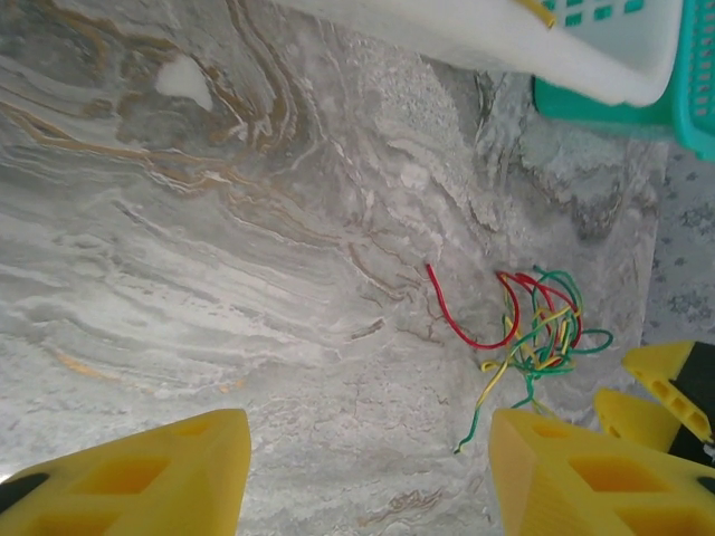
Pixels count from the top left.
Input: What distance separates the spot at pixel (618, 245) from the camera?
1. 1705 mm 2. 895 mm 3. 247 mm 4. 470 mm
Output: 4
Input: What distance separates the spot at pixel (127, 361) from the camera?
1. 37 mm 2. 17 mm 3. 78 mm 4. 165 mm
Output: 4
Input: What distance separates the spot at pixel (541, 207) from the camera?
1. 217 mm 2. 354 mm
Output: 2
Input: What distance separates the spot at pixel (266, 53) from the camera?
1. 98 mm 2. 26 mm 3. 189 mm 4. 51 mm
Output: 3
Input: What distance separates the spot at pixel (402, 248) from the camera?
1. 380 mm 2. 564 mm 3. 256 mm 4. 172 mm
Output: 3
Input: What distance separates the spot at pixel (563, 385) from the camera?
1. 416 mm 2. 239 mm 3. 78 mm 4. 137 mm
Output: 1
